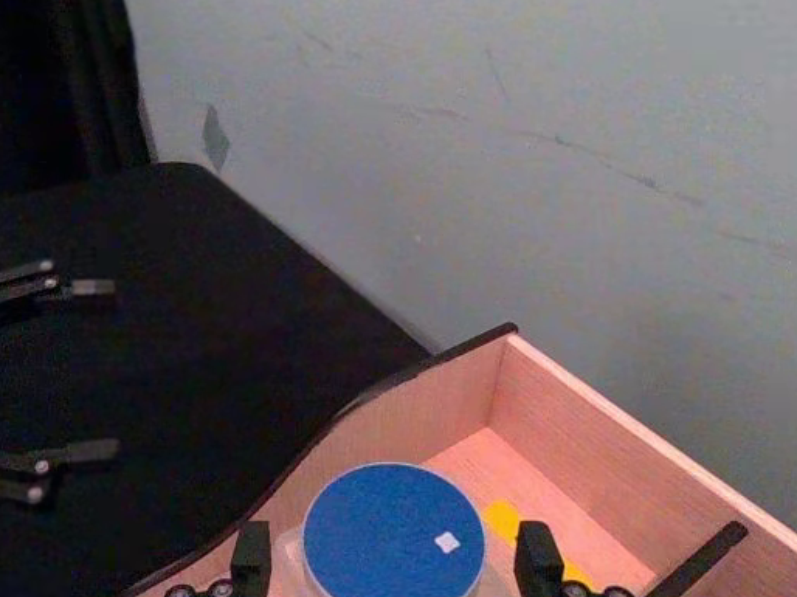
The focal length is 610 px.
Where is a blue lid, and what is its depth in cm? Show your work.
Location: (374, 524)
Endpoints: (303, 541), (484, 541)
Apparent span = 484 - 303 = 181 px
Actual span ≈ 5.1 cm
Distance = focal length × actual span / apparent span = 610 × 5.1 / 181 = 17.2 cm
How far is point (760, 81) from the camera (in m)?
0.22
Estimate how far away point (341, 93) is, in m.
0.44
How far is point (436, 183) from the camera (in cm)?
39.4
